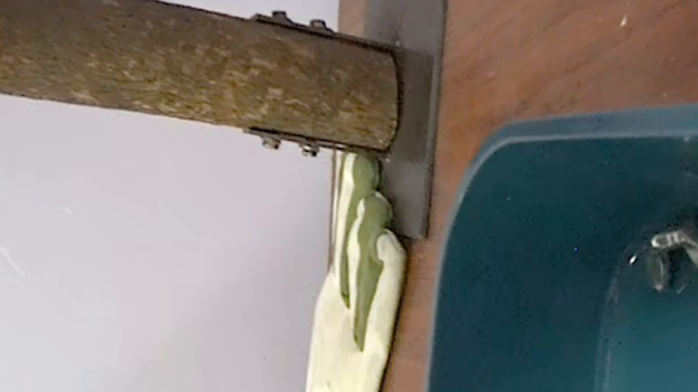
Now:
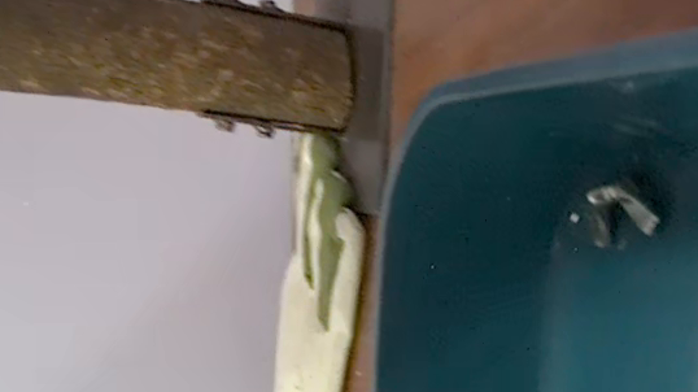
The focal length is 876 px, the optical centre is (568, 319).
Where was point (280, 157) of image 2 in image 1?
[321, 172]
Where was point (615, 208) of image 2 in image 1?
[677, 252]
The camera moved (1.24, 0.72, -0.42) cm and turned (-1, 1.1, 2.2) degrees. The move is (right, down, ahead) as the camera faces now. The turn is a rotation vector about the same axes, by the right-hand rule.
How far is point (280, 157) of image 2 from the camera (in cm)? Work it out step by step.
Match in image 1: (321, 172)
Lens distortion: small, but non-square pixels can throw off triangulation
Depth ≈ 69.5 cm
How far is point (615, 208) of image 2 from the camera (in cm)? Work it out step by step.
Match in image 1: (677, 252)
Lens distortion: small, but non-square pixels can throw off triangulation
Depth ≈ 26.6 cm
